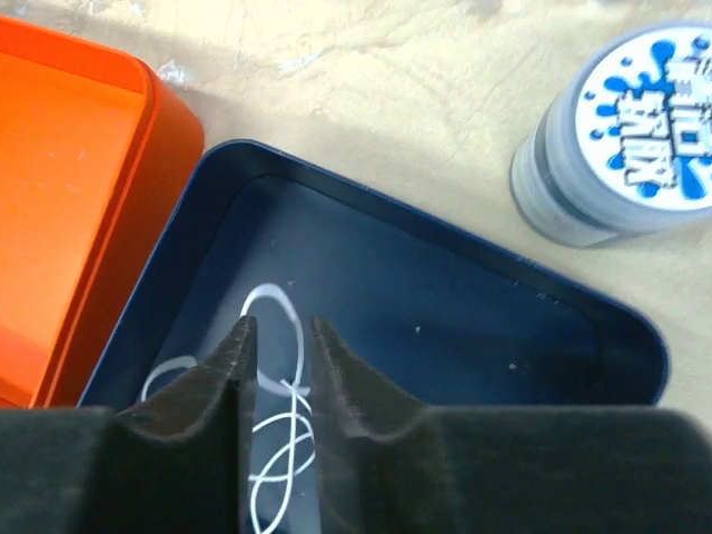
Sweeping sideways from the photo's centre, which direction gets you to the edge without ever passing the dark blue tray at column 485, row 333, left or right?
left
In a top-bottom mirrored copy of this photo, which side shows the orange bin at column 5, row 144, right or left?
left
